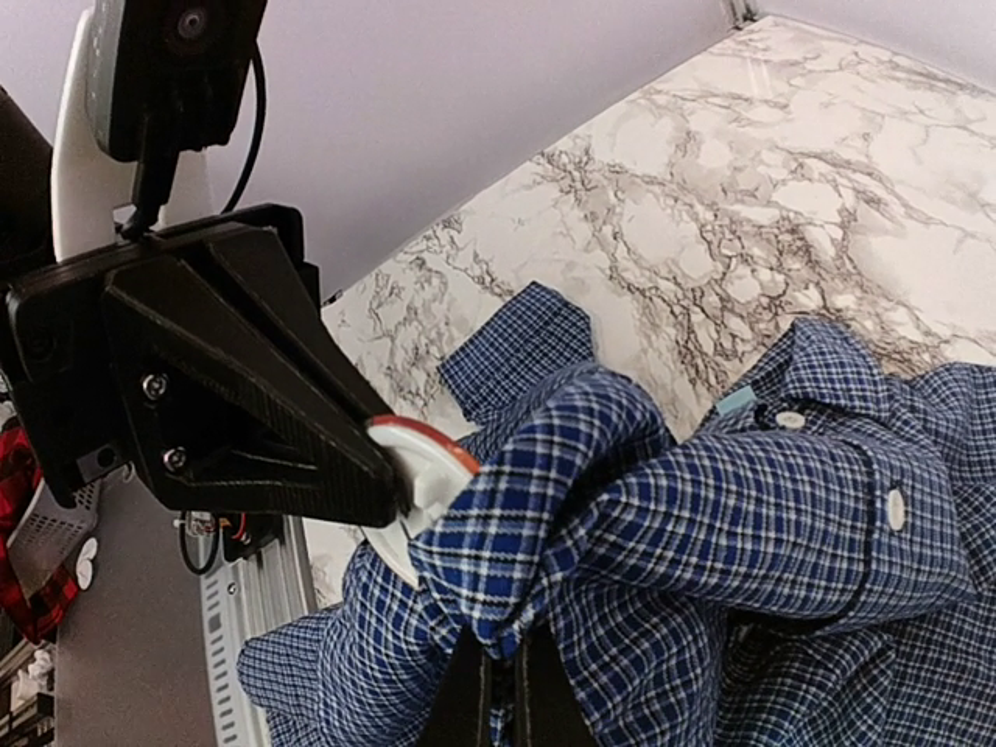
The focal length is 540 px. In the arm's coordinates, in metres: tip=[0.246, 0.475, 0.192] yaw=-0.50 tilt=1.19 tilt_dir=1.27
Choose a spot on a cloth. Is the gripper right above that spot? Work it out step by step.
Cloth: pixel (732, 587)
Spot straight below the gripper: (491, 641)
Gap right in the image ~ 0.045 m
Gap up in the image ~ 0.010 m
Image right, in the arm's axes = (cos(yaw), sin(yaw)) = (cos(-0.50), sin(-0.50)) = (0.878, -0.479)
Image up, in the arm's axes = (-sin(yaw), cos(yaw)) = (0.479, 0.878)
Move = gap right * image right + gap up * image up = 0.045 * (0.878, -0.479) + 0.010 * (0.479, 0.878) = (0.044, -0.013) m
Goal = tip + move = (0.246, 0.475) + (0.044, -0.013) = (0.290, 0.462) m
Distance to move = sqrt(0.044**2 + (-0.013)**2) = 0.046 m
Lined up (within 0.02 m)? 0.046 >= 0.02, so no
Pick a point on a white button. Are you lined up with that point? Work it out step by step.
White button: pixel (897, 505)
Spot straight below the gripper: (491, 641)
Gap right in the image ~ 0.104 m
Gap up in the image ~ 0.029 m
Image right, in the arm's axes = (cos(yaw), sin(yaw)) = (cos(-0.50), sin(-0.50)) = (0.878, -0.479)
Image up, in the arm's axes = (-sin(yaw), cos(yaw)) = (0.479, 0.878)
Move = gap right * image right + gap up * image up = 0.104 * (0.878, -0.479) + 0.029 * (0.479, 0.878) = (0.105, -0.024) m
Goal = tip + move = (0.246, 0.475) + (0.105, -0.024) = (0.351, 0.451) m
Distance to move = sqrt(0.105**2 + (-0.024)**2) = 0.108 m
Lined up (within 0.02 m)? 0.108 >= 0.02, so no
